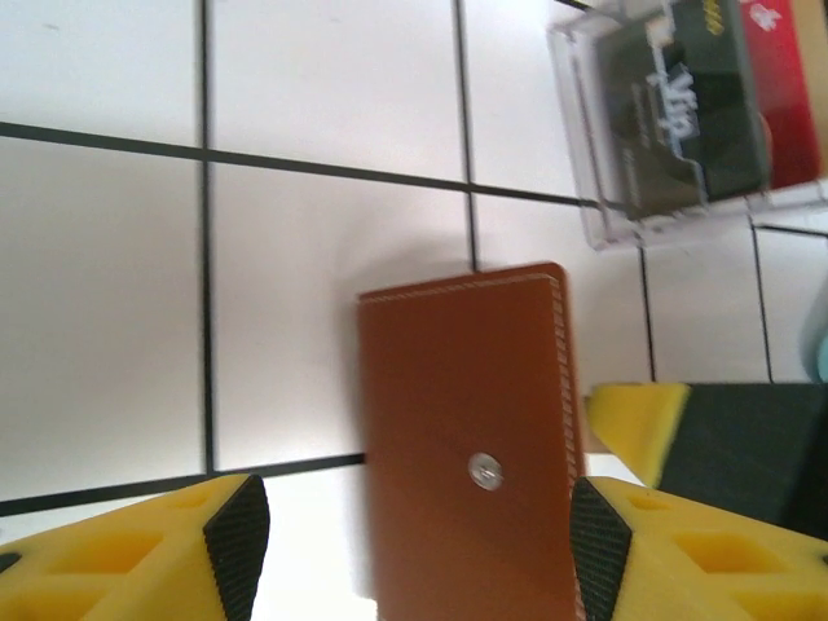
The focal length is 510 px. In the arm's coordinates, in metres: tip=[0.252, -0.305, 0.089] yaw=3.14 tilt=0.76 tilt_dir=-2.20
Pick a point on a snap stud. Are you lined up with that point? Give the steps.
Snap stud: pixel (485, 471)
Spot straight below the gripper: (293, 449)
Error right in the image ≈ 0.036 m
Error up in the image ≈ -0.002 m
Image right, in the arm's axes = (cos(yaw), sin(yaw)) = (cos(3.14), sin(3.14)) = (-1.000, 0.002)
Image up, in the arm's axes = (-sin(yaw), cos(yaw)) = (-0.002, -1.000)
Move = error right · image right + error up · image up = 0.036 · (-1.000, 0.002) + (-0.002) · (-0.002, -1.000) = (-0.036, 0.002) m
Target = tip + move = (0.252, -0.305) + (-0.036, 0.002) = (0.216, -0.303) m
Length of the move = √((-0.036)² + 0.002²) = 0.036 m
Lined up (within 0.02 m)? 0.036 ≥ 0.02, so no
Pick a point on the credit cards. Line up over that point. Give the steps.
Credit cards: pixel (673, 104)
Spot straight below the gripper: (293, 449)
Error right in the image ≈ 0.149 m
Error up in the image ≈ 0.139 m
Image right, in the arm's axes = (cos(yaw), sin(yaw)) = (cos(3.14), sin(3.14)) = (-1.000, 0.002)
Image up, in the arm's axes = (-sin(yaw), cos(yaw)) = (-0.002, -1.000)
Move = error right · image right + error up · image up = 0.149 · (-1.000, 0.002) + 0.139 · (-0.002, -1.000) = (-0.149, -0.139) m
Target = tip + move = (0.252, -0.305) + (-0.149, -0.139) = (0.103, -0.444) m
Length of the move = √((-0.149)² + (-0.139)²) = 0.204 m
Lined up before moving (within 0.02 m)? 0.204 ≥ 0.02, so no
